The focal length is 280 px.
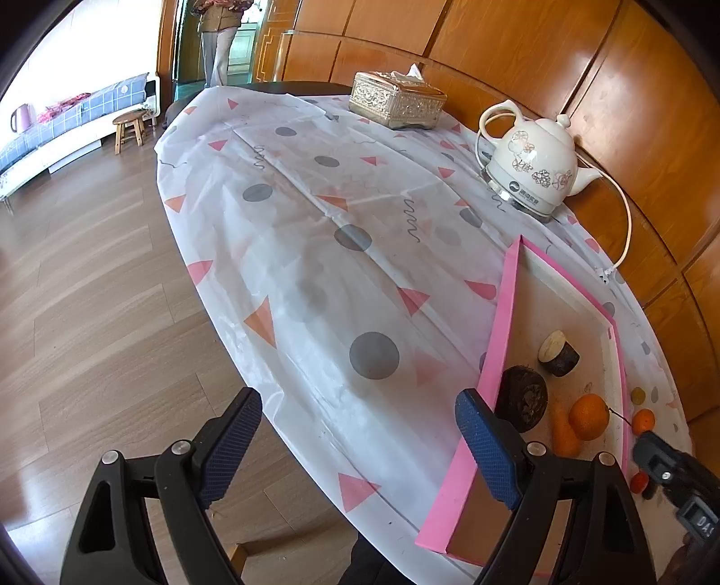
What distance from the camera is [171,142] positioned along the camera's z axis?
249 millimetres

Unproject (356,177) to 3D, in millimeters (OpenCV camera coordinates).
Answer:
(-2, -152, 283)

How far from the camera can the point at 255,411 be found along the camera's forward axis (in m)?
0.099

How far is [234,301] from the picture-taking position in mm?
183

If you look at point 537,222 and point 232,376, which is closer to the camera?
point 537,222

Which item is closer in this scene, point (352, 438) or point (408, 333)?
point (352, 438)

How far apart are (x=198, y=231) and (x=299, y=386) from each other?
0.158 meters

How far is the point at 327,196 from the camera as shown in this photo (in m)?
0.243

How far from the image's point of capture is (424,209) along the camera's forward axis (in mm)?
280

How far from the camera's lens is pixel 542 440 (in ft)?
0.518

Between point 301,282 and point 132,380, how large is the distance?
2.283 feet

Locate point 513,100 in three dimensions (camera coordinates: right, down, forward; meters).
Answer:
(0.338, -0.463, 0.394)

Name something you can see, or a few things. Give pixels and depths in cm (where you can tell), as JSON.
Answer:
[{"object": "orange", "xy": [588, 417]}, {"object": "box", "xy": [500, 315], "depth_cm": 19.7}]

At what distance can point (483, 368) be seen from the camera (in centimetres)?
17.4

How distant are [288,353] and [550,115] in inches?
24.95

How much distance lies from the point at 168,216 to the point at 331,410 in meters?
0.230

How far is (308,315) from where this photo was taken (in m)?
0.174

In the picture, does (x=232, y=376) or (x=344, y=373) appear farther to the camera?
(x=232, y=376)
